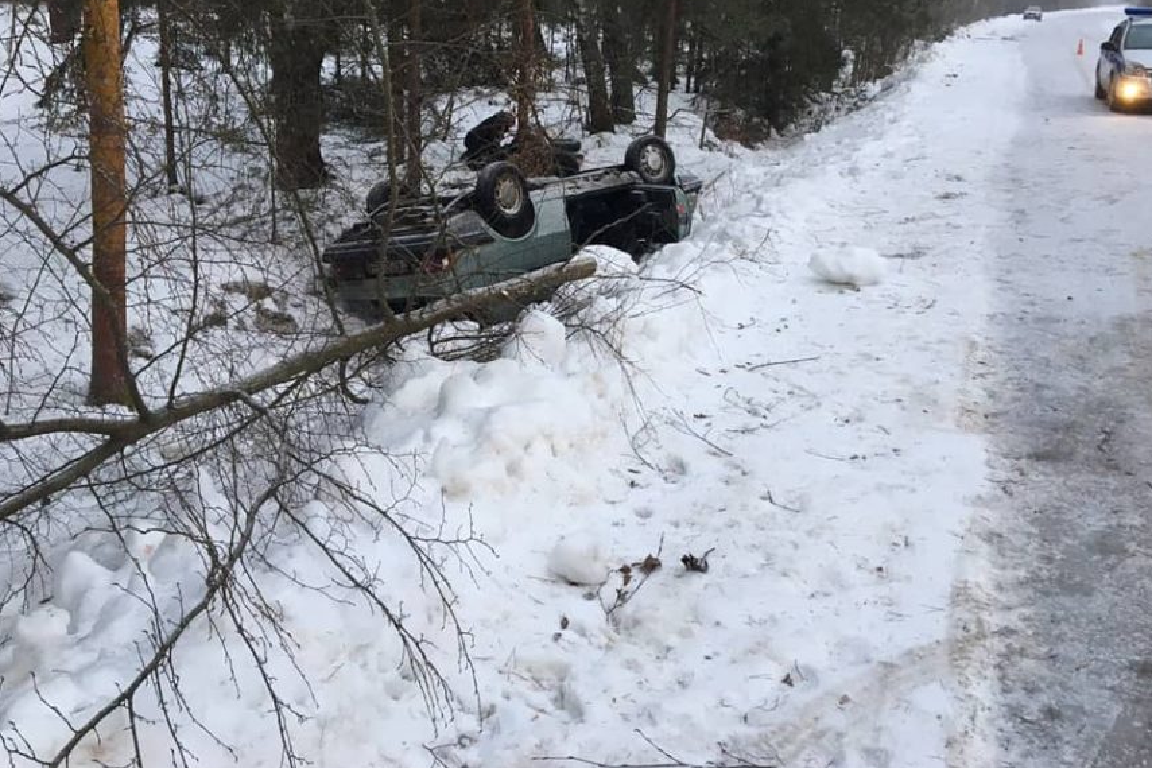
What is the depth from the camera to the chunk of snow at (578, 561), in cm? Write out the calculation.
Edge pixels: (547, 561), (609, 561)
Real size across the view: about 25.4 cm
Apparent size = 609 - 547 = 62 px
Focal length: about 960 px
Distance from the camera = focal length * real size / apparent size = 960 * 25.4 / 62 = 393.3 cm
